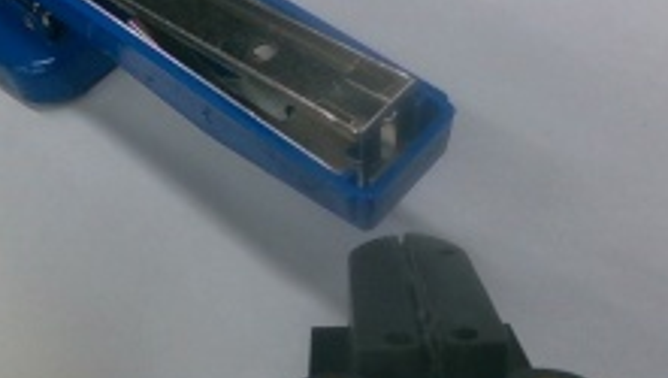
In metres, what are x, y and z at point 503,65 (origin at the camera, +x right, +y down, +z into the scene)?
(0.040, -0.029, 0.156)

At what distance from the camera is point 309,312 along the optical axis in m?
0.12

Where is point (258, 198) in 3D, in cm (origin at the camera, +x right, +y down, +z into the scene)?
(-1.6, 0.2, 13.9)

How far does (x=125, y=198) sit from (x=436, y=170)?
0.217 ft

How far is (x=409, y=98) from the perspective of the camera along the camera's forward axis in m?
0.10

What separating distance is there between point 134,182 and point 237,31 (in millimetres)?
44

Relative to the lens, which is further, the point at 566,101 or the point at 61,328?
the point at 566,101

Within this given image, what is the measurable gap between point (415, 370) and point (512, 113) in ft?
0.29

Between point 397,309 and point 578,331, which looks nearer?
point 397,309

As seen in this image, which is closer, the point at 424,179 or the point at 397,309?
the point at 397,309

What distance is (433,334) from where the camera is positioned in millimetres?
78

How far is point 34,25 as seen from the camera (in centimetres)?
14.7

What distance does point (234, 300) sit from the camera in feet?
0.42

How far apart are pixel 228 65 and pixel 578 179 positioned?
77mm

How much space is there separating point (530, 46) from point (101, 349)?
117 millimetres

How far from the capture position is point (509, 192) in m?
0.14

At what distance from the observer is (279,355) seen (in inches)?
4.77

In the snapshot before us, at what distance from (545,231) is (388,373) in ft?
0.23

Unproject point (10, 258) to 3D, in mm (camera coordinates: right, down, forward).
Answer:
(-66, 14, 133)

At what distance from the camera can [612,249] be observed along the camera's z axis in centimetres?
13.1

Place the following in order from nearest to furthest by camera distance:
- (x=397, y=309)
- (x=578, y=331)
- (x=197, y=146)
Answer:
(x=397, y=309)
(x=578, y=331)
(x=197, y=146)

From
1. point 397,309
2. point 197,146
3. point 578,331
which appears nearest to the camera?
point 397,309

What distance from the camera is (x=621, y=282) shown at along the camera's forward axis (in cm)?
12.7
